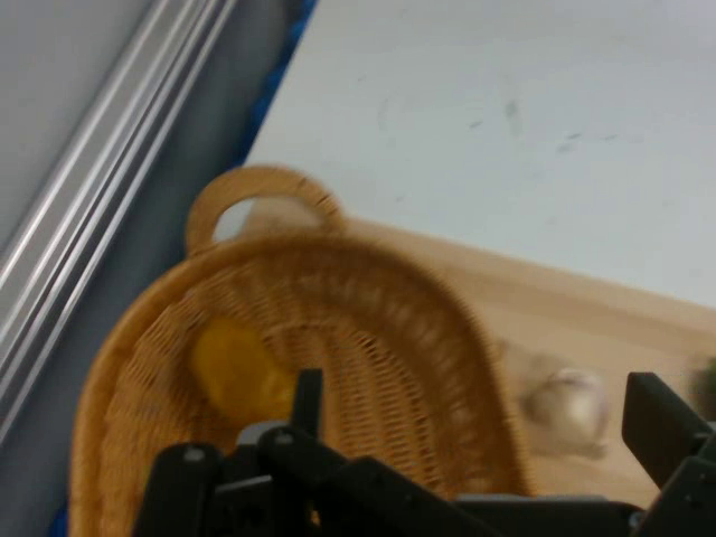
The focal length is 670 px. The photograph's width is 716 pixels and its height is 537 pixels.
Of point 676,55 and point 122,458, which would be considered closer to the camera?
point 122,458

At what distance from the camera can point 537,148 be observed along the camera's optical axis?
545 mm

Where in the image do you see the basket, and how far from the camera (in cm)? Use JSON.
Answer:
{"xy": [392, 323], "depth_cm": 46.2}

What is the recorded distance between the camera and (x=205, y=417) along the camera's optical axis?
44.2 centimetres

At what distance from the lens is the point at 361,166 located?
547 mm

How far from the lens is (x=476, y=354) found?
0.42m

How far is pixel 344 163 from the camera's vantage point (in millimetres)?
548

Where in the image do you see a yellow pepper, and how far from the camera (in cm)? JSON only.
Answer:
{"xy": [235, 370], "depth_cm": 42.3}

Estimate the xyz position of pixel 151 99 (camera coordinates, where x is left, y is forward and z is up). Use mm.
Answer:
(154, 506, 125)

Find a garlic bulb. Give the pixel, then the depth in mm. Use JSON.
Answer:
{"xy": [565, 407], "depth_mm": 440}

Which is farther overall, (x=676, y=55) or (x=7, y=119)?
(x=676, y=55)

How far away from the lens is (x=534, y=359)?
47.0 cm

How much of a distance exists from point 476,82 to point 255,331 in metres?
0.29

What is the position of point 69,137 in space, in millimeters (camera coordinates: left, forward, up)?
(201, 476, 91)

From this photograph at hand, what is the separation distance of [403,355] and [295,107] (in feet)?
0.79

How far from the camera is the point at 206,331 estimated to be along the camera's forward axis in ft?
1.43

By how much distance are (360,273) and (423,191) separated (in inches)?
4.49

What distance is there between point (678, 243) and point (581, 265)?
75 millimetres

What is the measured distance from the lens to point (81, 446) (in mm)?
387
